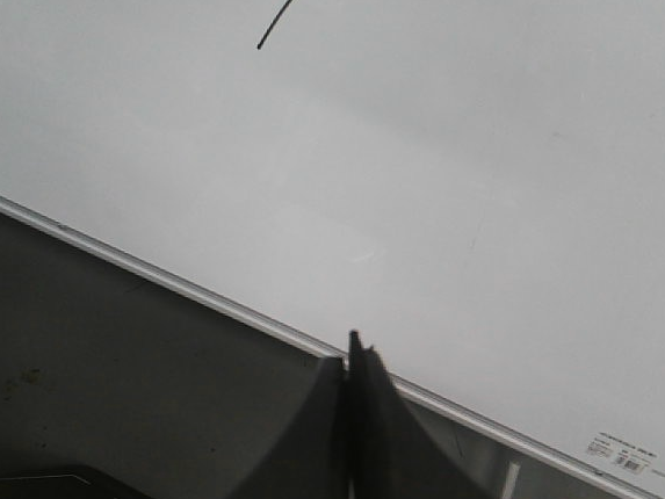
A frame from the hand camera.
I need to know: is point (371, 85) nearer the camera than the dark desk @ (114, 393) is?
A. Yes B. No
A
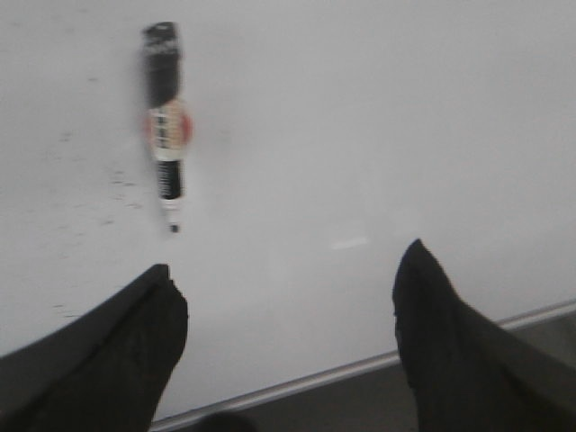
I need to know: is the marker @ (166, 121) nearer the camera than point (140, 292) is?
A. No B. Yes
A
